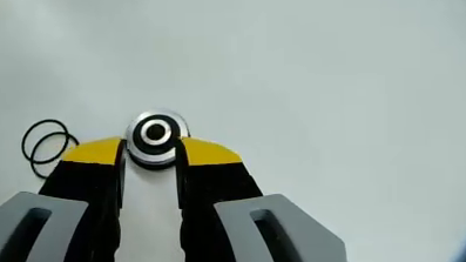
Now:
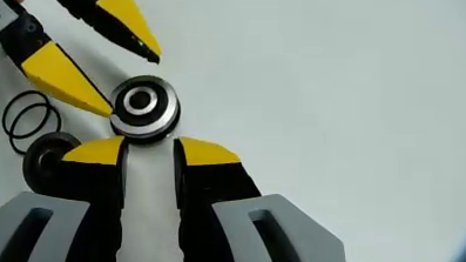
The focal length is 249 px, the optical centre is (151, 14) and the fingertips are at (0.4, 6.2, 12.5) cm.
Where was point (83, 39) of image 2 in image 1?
[95, 66]
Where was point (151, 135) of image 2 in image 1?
[164, 162]
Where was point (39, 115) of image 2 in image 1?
[58, 143]
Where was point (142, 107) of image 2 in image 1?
[157, 138]
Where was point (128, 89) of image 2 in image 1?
[145, 122]
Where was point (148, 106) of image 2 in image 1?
[163, 137]
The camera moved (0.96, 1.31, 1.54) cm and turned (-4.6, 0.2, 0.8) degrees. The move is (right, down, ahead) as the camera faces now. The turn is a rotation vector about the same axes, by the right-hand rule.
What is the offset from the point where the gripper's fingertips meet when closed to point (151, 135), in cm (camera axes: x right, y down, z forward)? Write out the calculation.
Match in image 1: (164, 162)
Lens distortion: too large to triangulate
Depth by eye ≈ 12.3 cm
Right of the camera ≈ 0.0 cm
Down from the camera ≈ 6.5 cm
From the fingertips = (right, down, depth) − fingertips = (0.0, 6.5, 12.3) − (0.4, 6.2, 12.5) = (-0.4, 0.3, -0.2) cm
If I closed now, would that point be between the fingertips? yes
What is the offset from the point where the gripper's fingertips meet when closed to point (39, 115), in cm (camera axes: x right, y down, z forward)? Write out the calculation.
Match in image 1: (58, 143)
Lens distortion: too large to triangulate
Depth by eye ≈ 15.8 cm
Right of the camera ≈ -8.2 cm
Down from the camera ≈ 7.3 cm
From the fingertips = (right, down, depth) − fingertips = (-8.2, 7.3, 15.8) − (0.4, 6.2, 12.5) = (-8.6, 1.1, 3.3) cm
If I closed now, would that point be between the fingertips? no
